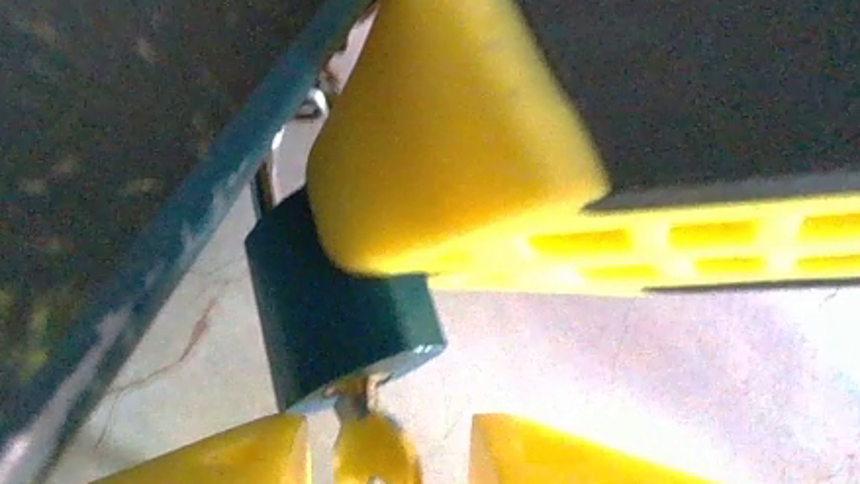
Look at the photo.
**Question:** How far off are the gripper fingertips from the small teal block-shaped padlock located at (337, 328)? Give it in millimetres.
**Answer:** About 20 mm.

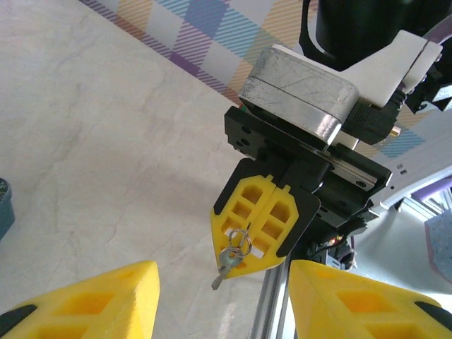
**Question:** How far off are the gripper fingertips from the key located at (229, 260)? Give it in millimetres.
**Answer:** About 65 mm.

